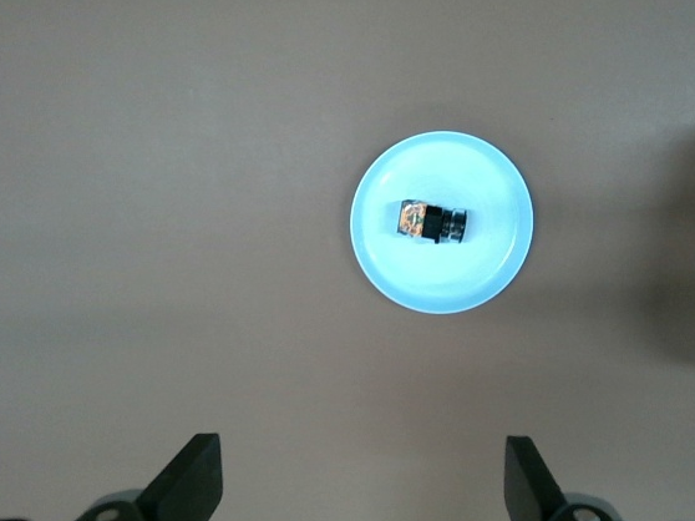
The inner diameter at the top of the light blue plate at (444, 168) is 7 inches.
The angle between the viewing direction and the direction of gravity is 12 degrees.
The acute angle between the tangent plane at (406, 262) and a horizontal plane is 1 degree.
